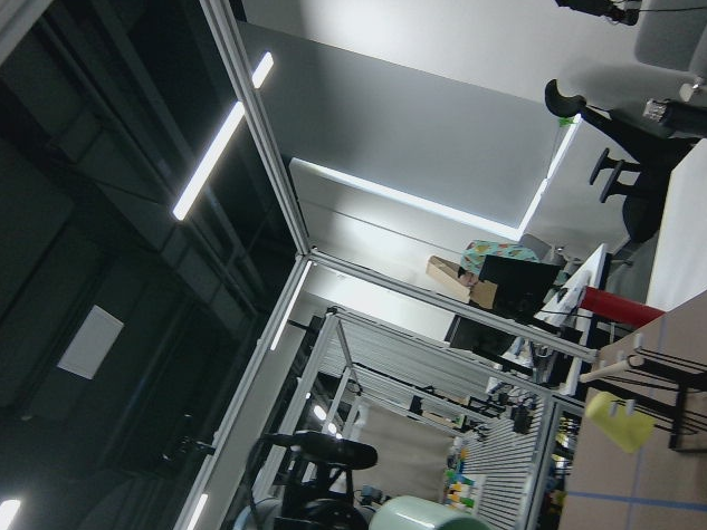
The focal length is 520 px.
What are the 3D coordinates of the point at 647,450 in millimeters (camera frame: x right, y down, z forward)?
(567, 358, 991)

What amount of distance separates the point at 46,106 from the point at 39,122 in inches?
3.34

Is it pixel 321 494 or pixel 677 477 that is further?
pixel 677 477

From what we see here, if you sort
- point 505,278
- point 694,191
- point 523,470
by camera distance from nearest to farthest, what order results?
point 694,191
point 523,470
point 505,278

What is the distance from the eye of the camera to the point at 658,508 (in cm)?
88.4

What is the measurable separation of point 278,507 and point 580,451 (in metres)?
1.098

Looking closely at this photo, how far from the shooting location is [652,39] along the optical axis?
7.278 ft

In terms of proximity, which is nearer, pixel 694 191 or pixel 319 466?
pixel 319 466

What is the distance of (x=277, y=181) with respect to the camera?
1.196 meters

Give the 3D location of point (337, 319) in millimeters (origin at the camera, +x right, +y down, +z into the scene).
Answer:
(-67, 236, 2221)

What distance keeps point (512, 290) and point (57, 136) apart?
235.4 centimetres

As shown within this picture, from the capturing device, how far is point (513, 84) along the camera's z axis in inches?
121.43

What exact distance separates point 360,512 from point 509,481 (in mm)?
1894

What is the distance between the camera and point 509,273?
7.349 feet

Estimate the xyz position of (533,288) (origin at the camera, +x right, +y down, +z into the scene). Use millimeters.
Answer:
(785, 102, 2250)

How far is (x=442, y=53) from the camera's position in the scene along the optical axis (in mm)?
3101

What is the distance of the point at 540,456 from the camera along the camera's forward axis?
1881mm

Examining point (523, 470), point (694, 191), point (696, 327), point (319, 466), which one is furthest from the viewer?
point (523, 470)

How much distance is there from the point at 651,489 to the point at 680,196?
0.955m

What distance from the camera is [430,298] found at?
1566mm

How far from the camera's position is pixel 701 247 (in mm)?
1273

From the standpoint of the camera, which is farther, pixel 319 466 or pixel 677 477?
pixel 677 477
